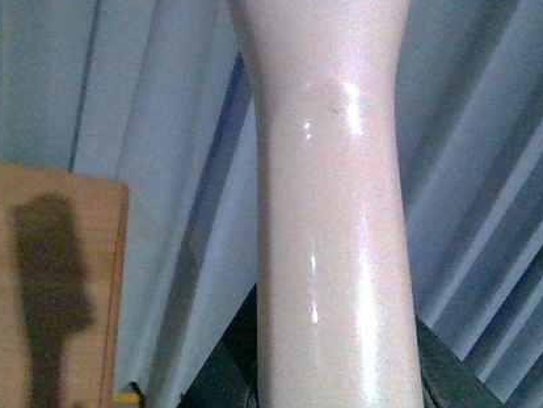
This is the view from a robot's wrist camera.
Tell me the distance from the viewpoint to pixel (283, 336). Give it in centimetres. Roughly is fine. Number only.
7

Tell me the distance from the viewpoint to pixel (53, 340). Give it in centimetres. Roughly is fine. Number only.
46

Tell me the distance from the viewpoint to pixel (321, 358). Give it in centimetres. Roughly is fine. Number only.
7

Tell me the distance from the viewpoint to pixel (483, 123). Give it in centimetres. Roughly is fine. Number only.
70

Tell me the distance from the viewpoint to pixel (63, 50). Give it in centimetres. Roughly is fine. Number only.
63

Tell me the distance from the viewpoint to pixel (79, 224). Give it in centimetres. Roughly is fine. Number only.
59

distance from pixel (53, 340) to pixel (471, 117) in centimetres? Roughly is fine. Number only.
56

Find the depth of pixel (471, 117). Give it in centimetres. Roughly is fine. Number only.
68

